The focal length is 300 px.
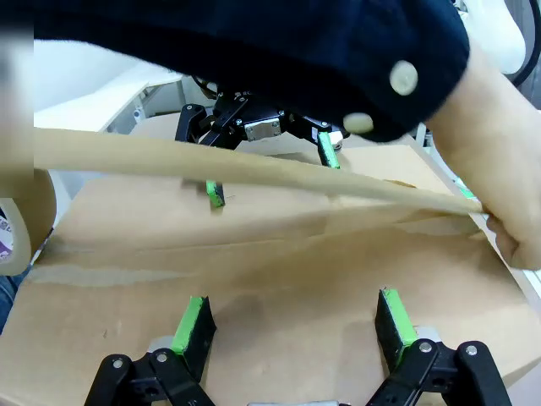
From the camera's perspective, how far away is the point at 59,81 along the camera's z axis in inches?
59.04

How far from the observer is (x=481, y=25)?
0.399 metres

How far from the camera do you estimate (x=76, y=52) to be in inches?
63.52

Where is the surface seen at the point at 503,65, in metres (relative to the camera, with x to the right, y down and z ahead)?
(0.424, -0.286, 0.408)

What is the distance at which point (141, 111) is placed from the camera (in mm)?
1546

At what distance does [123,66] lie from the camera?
2323 millimetres

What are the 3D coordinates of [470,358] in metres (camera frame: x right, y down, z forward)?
(0.070, 0.050, 0.087)

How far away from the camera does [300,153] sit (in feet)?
1.636

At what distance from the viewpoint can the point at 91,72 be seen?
1848 millimetres

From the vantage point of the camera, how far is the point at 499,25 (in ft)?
1.214

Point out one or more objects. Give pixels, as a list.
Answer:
- tape roll (18, 228)
